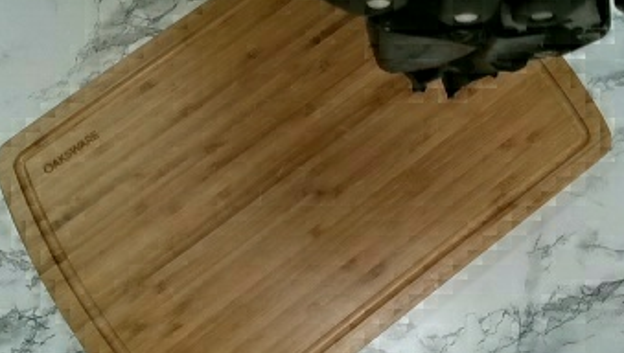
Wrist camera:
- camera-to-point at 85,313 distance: 42.6 cm
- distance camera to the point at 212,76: 46.0 cm
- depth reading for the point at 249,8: 47.1 cm
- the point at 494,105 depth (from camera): 43.7 cm
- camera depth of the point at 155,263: 42.9 cm
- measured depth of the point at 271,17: 46.8 cm
